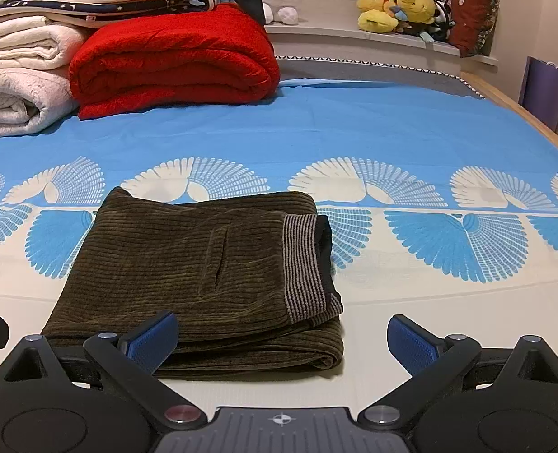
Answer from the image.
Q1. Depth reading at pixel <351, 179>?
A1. 60.0cm

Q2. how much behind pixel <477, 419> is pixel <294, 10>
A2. 113.3cm

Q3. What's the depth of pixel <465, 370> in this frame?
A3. 7.0cm

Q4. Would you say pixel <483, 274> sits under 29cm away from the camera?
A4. No

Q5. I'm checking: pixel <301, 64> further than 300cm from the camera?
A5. No

